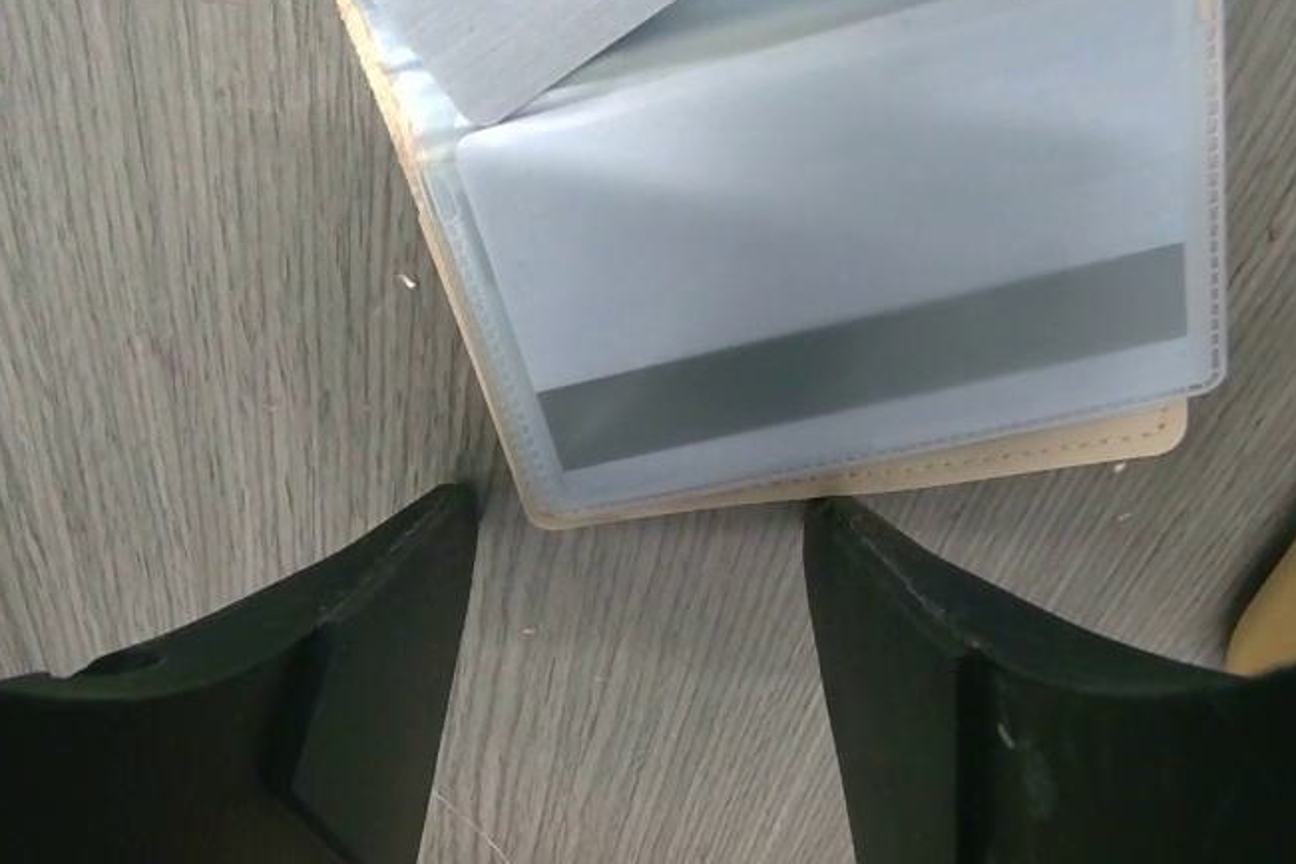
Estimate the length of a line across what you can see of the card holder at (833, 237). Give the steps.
True span ≈ 9.7 cm
Edges: (440, 264), (1220, 121)
Apparent span = √((1220 − 440)² + (264 − 121)²) = 793 px
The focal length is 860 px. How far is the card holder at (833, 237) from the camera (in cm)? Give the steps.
Distance from the camera = focal length × true span / apparent span = 860 × 9.7 / 793 = 10.5 cm
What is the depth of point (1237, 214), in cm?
11.8
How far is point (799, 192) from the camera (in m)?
0.11
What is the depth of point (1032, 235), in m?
0.11
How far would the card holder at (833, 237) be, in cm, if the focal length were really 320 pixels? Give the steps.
Distance from the camera = focal length × true span / apparent span = 320 × 9.7 / 793 = 3.9 cm
